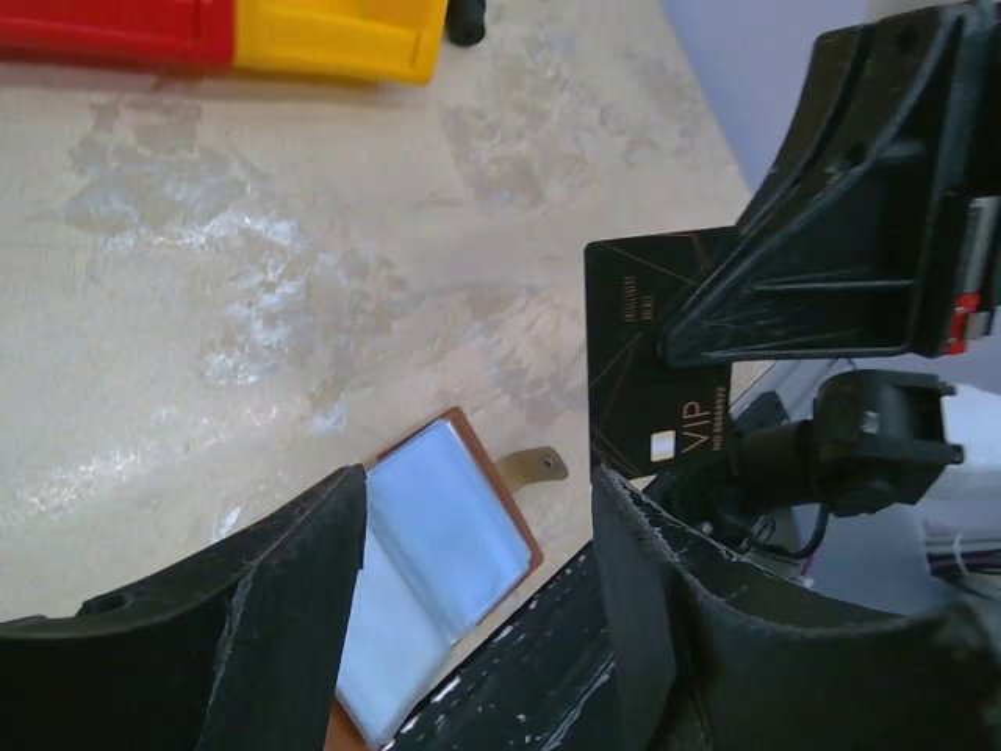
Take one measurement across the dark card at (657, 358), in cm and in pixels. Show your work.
Real size ≈ 8.2 cm
Edge pixels: (657, 235), (657, 471)
Apparent size = 471 - 235 = 236 px
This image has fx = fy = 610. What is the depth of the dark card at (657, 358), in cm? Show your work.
Distance = focal length × real size / apparent size = 610 × 8.2 / 236 = 21.2 cm
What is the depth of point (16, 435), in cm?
22.4
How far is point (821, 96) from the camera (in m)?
0.196
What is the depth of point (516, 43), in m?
0.478
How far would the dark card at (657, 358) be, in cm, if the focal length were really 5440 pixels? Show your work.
Distance = focal length × real size / apparent size = 5440 × 8.2 / 236 = 189.0 cm
